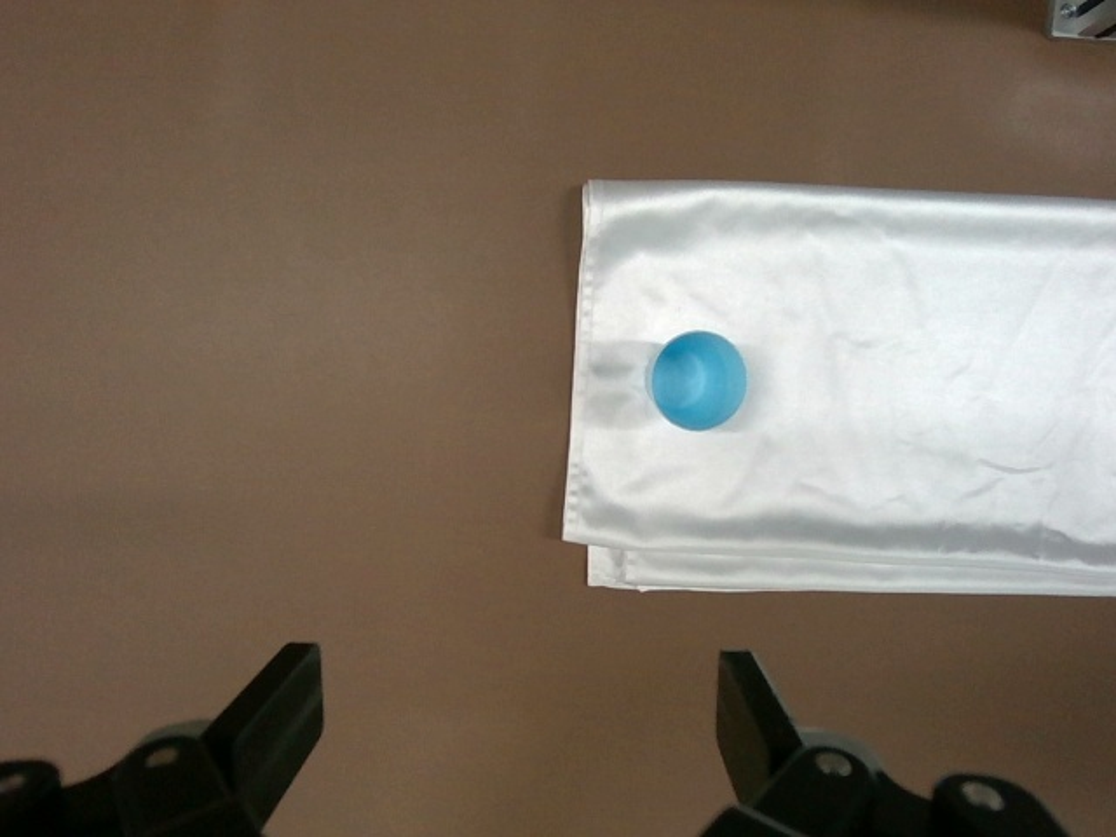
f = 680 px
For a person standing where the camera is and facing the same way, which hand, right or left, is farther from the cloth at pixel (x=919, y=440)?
left
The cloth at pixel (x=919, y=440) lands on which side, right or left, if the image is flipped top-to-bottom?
right
